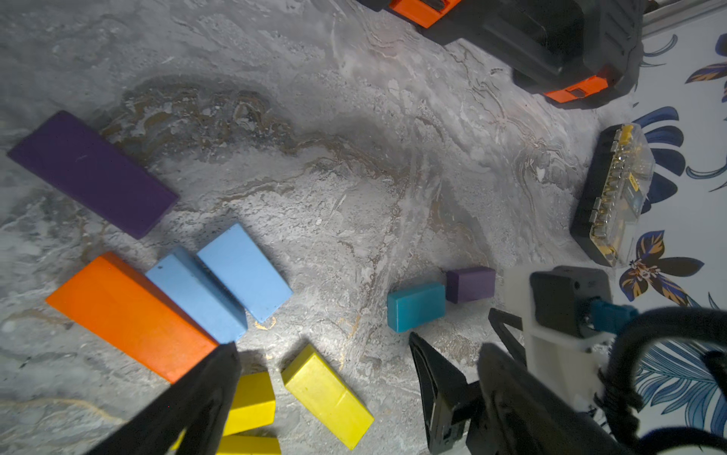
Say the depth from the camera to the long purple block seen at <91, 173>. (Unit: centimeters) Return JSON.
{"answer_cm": 13}
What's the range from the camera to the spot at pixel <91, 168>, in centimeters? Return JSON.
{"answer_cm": 13}
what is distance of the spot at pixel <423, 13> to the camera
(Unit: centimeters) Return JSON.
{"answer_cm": 20}
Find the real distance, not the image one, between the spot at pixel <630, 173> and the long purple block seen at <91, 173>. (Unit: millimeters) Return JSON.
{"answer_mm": 598}
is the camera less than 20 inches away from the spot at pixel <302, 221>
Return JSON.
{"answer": true}
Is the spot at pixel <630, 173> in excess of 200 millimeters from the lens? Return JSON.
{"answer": true}
